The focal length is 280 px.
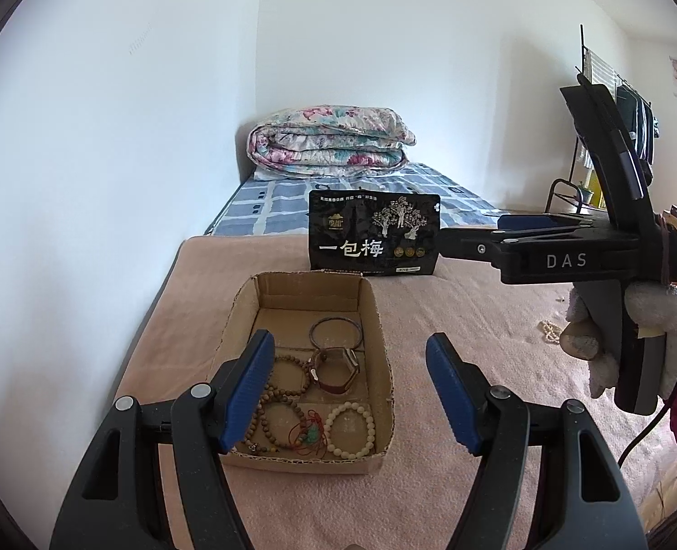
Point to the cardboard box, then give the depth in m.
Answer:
(379, 364), 0.282 m

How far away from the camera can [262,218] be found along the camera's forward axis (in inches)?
30.23

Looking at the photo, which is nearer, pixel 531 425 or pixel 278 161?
pixel 531 425

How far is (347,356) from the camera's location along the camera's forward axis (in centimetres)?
31.4

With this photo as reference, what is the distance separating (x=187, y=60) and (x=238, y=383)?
721mm

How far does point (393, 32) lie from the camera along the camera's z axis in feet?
3.811

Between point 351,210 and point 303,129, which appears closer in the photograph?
point 351,210

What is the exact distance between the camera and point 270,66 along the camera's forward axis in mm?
1213

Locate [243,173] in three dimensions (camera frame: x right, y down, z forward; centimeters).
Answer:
(-43.4, -45.8, 116.6)

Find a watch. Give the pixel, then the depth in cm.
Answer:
(336, 370), 32.0 cm

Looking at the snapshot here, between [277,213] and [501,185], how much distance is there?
70.59 inches

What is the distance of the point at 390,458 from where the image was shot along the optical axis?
0.756 ft

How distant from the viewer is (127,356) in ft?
1.056

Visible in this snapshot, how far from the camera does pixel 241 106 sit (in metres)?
1.024

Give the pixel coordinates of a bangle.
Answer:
[336, 333]

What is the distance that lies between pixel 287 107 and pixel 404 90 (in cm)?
70.1

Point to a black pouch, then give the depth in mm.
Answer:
(374, 233), 478 mm

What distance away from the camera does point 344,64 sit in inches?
49.54

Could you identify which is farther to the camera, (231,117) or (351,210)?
(231,117)

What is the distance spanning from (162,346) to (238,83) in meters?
1.085

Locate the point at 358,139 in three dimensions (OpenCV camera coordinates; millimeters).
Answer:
(80, -576, 1093)
